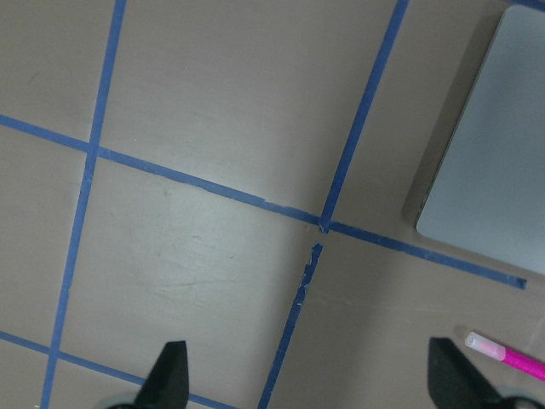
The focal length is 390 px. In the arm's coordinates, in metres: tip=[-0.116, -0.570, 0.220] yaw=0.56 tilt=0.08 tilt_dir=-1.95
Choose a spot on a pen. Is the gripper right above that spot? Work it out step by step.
Pen: at (511, 358)
Spot straight below the gripper: (304, 225)
Error right in the picture: about 0.205 m
Error up in the picture: about -0.137 m
Picture right, in the arm's axes = (cos(yaw), sin(yaw)) = (cos(0.56), sin(0.56)) = (0.847, 0.531)
Picture up, in the arm's axes = (-sin(yaw), cos(yaw)) = (-0.531, 0.847)
Move = error right * picture right + error up * picture up = 0.205 * (0.847, 0.531) + (-0.137) * (-0.531, 0.847) = (0.246, -0.007) m
Target = tip + move = (-0.116, -0.570) + (0.246, -0.007) = (0.130, -0.577) m
Distance to move = sqrt(0.246^2 + (-0.007)^2) = 0.246 m
Lined up (within 0.02 m)? 0.246 >= 0.02, so no
